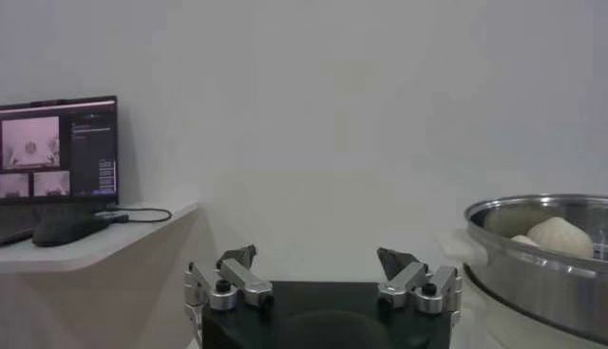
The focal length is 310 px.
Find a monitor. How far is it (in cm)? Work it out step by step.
Pixel: (58, 134)
Opposite edges: (57, 100), (59, 201)
Span in pixels = √((59 − 57)² + (201 − 100)²) = 101 px
Actual span ≈ 23.8 cm
Distance from the camera = focal length × actual span / span in pixels = 310 × 23.8 / 101 = 73.0 cm
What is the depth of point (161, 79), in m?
0.73
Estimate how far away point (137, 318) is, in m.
0.81
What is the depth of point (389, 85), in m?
0.67
